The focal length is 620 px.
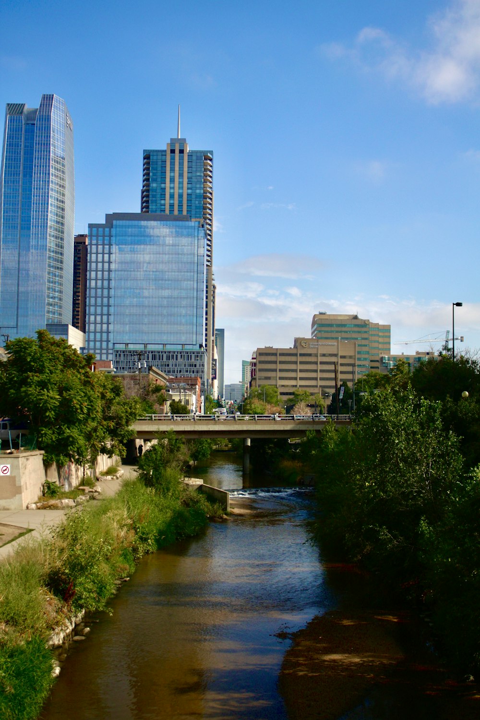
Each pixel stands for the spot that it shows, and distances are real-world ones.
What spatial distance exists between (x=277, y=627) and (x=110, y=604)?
6537 millimetres

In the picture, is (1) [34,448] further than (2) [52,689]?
Yes

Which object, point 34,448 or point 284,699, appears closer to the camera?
point 284,699

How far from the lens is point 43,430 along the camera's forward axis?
37.2 metres

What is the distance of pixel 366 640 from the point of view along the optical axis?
20.4m

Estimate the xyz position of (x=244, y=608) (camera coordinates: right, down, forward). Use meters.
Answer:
(0.16, 9.49, 23.61)

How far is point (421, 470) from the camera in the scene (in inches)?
863

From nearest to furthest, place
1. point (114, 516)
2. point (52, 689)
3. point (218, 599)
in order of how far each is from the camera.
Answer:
1. point (52, 689)
2. point (218, 599)
3. point (114, 516)

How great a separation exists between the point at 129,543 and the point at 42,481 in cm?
889

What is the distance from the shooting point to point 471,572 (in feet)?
52.6

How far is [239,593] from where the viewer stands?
25.5 metres

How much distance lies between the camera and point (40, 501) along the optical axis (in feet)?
115

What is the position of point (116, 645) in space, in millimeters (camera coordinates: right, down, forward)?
(-3920, 9065, 19641)

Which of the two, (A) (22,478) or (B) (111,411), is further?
(B) (111,411)

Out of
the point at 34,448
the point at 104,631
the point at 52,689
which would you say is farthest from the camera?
the point at 34,448

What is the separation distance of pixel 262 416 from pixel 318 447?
13.3 m

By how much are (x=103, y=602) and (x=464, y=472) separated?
14.3m

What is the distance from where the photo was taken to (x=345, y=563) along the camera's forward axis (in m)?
30.6

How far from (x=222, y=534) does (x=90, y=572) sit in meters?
17.5

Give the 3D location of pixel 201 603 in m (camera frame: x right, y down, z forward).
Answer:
(-1.48, 9.48, 24.09)

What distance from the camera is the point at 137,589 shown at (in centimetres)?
2575

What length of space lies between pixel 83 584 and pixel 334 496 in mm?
16245

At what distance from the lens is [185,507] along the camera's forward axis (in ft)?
134
